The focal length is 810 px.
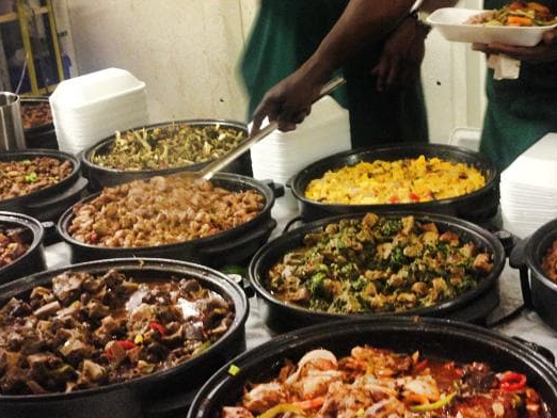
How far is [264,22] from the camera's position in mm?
3433

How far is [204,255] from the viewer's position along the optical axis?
7.17 feet

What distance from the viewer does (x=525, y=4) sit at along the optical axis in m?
2.34

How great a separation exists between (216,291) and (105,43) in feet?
10.7

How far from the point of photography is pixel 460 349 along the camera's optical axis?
156cm

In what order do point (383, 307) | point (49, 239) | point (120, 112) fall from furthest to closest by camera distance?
point (120, 112)
point (49, 239)
point (383, 307)

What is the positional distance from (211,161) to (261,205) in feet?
1.17

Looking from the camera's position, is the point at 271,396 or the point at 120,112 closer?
the point at 271,396

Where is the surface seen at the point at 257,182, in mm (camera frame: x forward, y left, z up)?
(2609, 65, 84)

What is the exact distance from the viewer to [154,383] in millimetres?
1493

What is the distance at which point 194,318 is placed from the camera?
1783 mm

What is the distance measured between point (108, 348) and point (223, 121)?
5.59 feet

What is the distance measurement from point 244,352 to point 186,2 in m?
2.74

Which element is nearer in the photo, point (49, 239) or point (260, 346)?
point (260, 346)

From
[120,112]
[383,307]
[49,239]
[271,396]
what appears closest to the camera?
[271,396]

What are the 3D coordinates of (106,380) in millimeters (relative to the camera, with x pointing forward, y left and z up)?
(1562, 319, -319)

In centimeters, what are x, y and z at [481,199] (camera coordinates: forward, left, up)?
(226, -57, 3)

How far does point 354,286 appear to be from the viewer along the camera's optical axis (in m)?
1.85

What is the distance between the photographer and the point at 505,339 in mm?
1487

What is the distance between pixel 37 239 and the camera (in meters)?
2.29

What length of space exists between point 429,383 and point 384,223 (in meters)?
0.72

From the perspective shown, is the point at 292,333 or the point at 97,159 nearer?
the point at 292,333

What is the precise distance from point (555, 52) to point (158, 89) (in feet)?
8.71
